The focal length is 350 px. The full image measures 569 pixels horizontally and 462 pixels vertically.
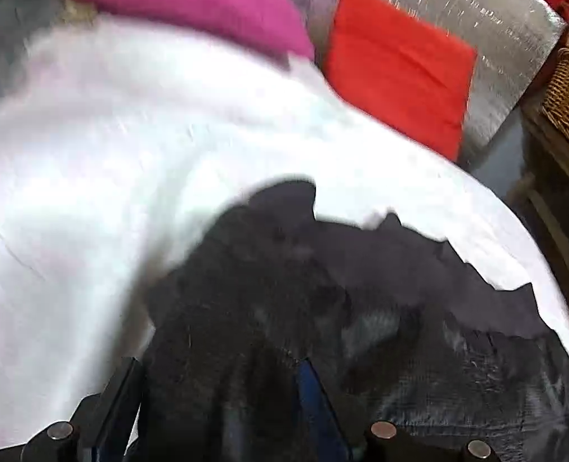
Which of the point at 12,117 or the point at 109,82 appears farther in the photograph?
the point at 109,82

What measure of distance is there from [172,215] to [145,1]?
364 mm

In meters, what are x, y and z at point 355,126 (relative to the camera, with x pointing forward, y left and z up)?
(0.646, -0.143, 0.204)

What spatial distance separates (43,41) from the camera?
1.264 feet

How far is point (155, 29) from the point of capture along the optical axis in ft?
1.53

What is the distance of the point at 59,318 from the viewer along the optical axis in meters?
0.21

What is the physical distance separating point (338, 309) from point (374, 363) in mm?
45

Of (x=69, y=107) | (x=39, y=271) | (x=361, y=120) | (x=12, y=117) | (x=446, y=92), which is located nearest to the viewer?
(x=39, y=271)

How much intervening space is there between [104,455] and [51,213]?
27.9 cm

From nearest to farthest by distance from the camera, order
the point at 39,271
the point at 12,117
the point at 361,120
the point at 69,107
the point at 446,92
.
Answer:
the point at 39,271 → the point at 12,117 → the point at 69,107 → the point at 361,120 → the point at 446,92

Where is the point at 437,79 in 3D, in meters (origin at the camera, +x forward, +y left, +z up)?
(0.790, -0.420, 0.408)

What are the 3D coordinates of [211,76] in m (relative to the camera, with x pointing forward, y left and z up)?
(0.493, 0.103, 0.245)

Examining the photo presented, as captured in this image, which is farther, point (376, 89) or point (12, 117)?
point (376, 89)

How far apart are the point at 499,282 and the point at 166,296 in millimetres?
541

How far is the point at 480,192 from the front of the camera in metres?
0.76

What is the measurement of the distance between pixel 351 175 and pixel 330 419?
45.4 centimetres

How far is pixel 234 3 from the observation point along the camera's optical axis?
44.1 centimetres

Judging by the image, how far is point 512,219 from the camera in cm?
78.3

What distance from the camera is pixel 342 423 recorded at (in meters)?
0.07

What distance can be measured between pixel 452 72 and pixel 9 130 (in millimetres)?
995

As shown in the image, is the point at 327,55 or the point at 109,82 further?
the point at 327,55

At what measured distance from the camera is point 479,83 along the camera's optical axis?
2.836 ft

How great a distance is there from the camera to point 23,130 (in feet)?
1.10
